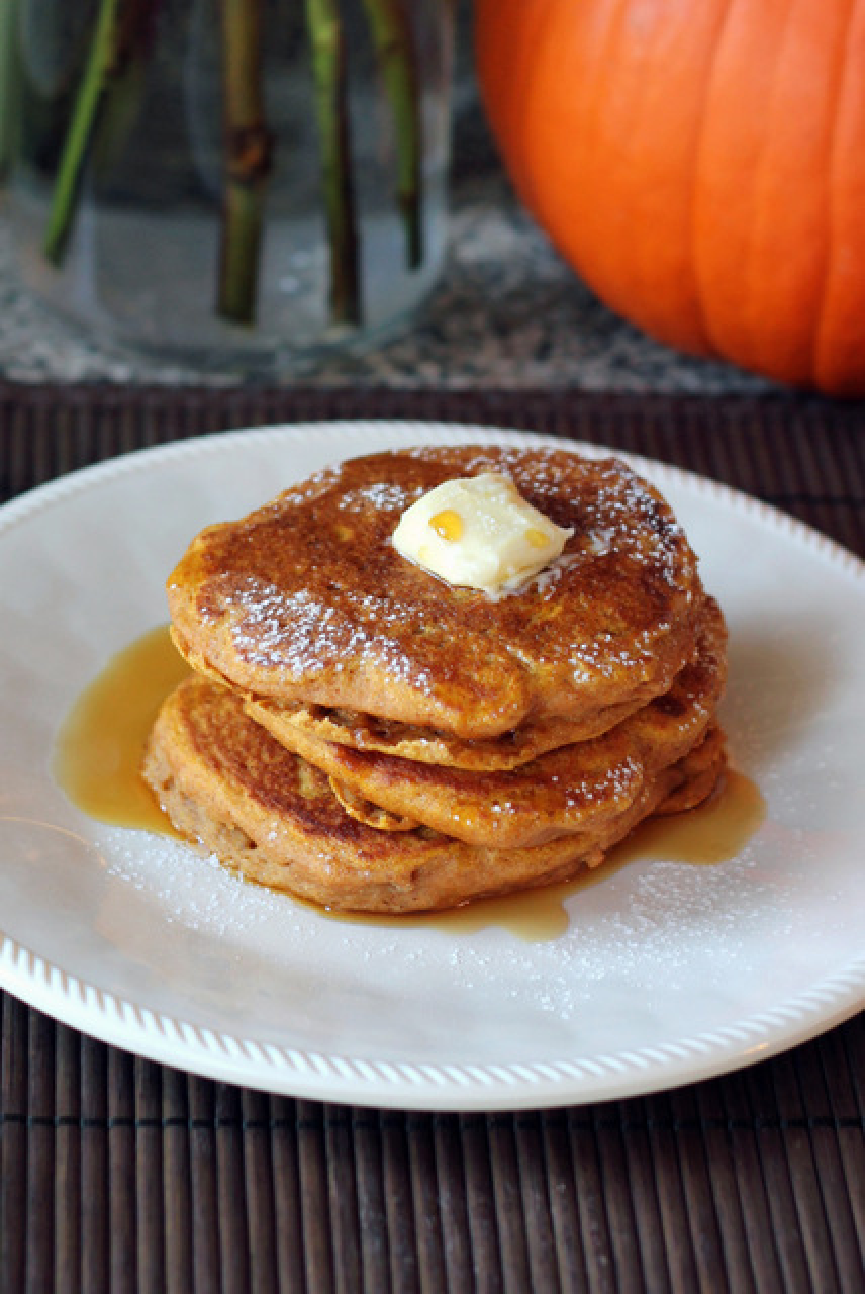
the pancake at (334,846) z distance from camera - 0.423m.
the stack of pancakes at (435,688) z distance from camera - 0.409m.
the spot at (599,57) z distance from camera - 0.596m.
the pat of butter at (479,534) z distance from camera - 0.427m.
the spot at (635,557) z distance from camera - 0.443m.
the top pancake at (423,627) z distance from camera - 0.420m.
